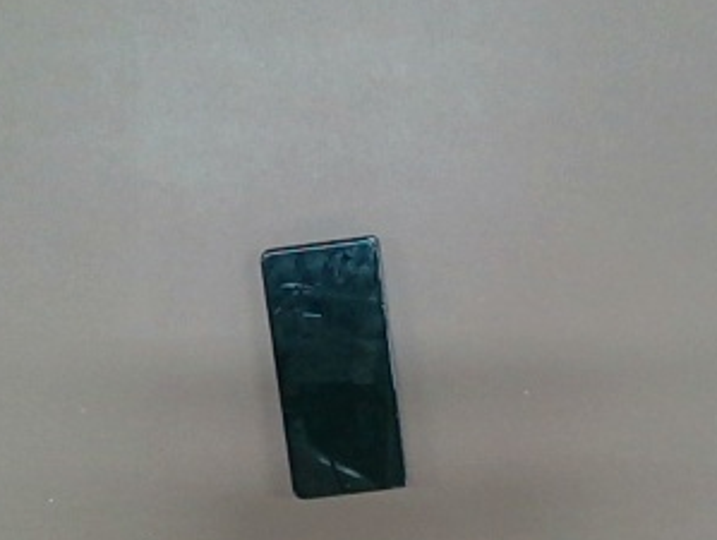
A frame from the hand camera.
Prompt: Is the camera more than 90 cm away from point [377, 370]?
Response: nope

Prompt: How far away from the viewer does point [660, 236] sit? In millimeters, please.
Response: around 573 mm

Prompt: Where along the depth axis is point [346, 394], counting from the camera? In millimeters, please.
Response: around 570 mm

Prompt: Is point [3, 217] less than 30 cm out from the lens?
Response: nope

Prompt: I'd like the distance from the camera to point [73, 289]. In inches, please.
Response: around 22.3 in

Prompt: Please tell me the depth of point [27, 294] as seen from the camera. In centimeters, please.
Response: around 56.7 cm

